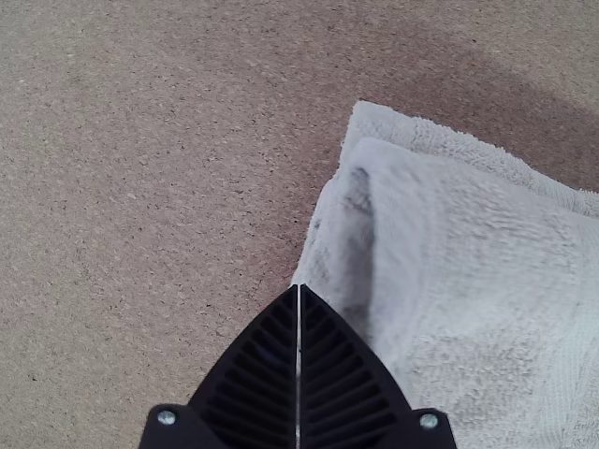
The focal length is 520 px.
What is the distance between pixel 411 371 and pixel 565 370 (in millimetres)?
63

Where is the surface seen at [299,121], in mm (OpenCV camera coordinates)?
(-2, -38, 166)

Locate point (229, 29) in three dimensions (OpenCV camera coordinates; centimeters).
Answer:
(-2.6, -7.2, 16.5)

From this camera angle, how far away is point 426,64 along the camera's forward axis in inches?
6.67

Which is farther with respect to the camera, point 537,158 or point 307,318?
point 537,158

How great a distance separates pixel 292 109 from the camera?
166 mm

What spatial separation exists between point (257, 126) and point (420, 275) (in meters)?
0.071

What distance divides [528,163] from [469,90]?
0.114 ft

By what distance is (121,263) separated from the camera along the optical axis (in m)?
0.164

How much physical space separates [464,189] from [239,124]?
76 millimetres

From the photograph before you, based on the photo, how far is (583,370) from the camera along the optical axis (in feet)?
0.539

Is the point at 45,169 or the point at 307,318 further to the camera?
the point at 45,169

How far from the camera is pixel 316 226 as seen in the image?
162mm

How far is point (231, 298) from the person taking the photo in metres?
0.167

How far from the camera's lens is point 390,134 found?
0.161 metres

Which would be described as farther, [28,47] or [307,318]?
[28,47]

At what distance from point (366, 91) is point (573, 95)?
8.7 cm

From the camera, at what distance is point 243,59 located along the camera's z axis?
16.5 centimetres

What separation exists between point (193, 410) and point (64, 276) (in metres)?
0.093

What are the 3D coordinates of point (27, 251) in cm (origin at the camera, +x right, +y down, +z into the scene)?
(-10.1, 0.6, 16.2)

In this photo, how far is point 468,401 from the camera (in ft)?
0.544
